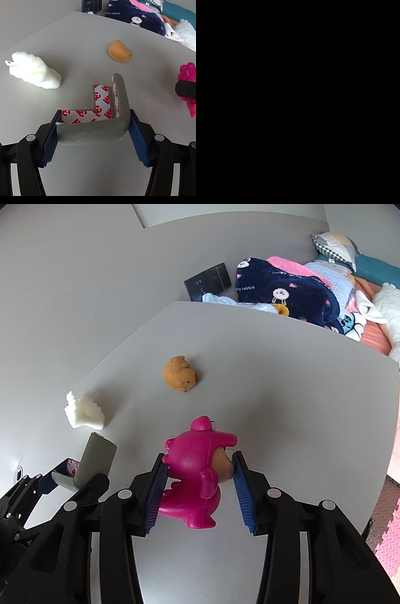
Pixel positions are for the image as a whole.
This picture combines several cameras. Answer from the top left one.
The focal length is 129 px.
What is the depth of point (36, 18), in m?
0.28
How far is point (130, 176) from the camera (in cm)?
11.2
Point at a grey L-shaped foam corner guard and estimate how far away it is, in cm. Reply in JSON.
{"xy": [95, 132], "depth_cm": 8.7}
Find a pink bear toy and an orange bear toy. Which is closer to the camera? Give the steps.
Pink bear toy: at (191, 74), depth ≈ 11.9 cm
Orange bear toy: at (119, 51), depth ≈ 21.8 cm
Depths: 11.9 < 21.8
Closer: pink bear toy
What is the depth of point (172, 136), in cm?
14.4
